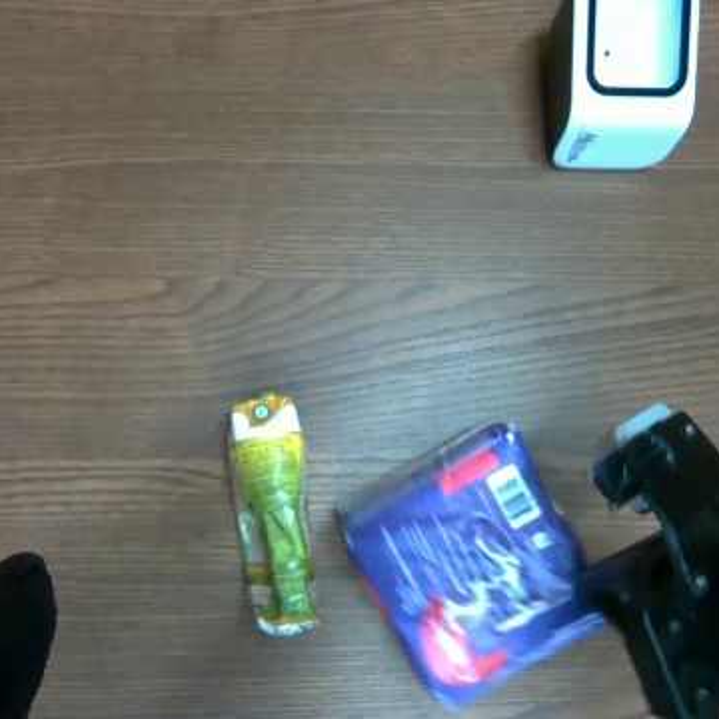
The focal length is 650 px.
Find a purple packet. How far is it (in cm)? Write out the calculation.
Location: (466, 552)
Opposite edges: (385, 614), (560, 514)
Apparent span = sqrt((560 - 385)**2 + (614 - 514)**2) = 202 px
Actual span ~ 11.8 cm
Distance from the camera = focal length * actual span / apparent span = 650 * 11.8 / 202 = 38.0 cm
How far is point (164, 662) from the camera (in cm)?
40.2
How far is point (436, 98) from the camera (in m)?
0.49
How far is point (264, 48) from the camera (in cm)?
48.7
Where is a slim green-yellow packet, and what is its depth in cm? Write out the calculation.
Location: (266, 438)
Opposite edges: (261, 396), (281, 633)
Apparent span = sqrt((281 - 261)**2 + (633 - 396)**2) = 238 px
Actual span ~ 13.5 cm
Distance from the camera = focal length * actual span / apparent span = 650 * 13.5 / 238 = 36.9 cm
